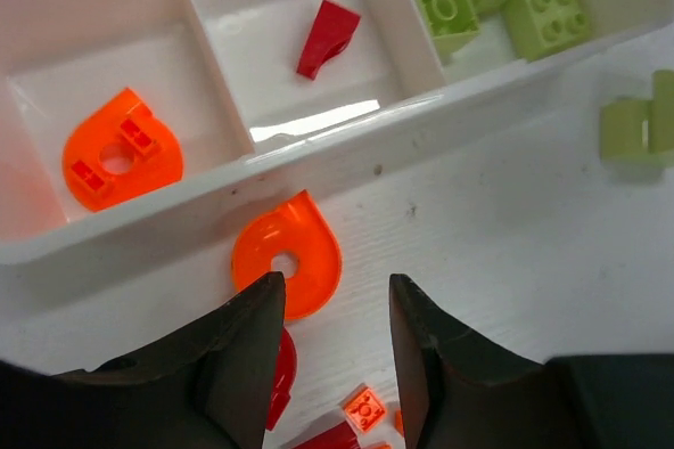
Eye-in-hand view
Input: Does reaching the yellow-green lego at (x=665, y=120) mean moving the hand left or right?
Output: right
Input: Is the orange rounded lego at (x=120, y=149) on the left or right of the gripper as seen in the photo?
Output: left
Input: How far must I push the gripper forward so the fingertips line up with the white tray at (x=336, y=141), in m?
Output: 0.04 metres
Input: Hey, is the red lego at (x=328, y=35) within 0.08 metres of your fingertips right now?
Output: no
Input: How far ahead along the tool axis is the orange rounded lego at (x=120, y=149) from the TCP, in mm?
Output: 58 millimetres
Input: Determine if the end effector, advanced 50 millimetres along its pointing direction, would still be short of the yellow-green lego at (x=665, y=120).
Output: yes
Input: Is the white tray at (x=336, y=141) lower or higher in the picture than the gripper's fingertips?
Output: higher
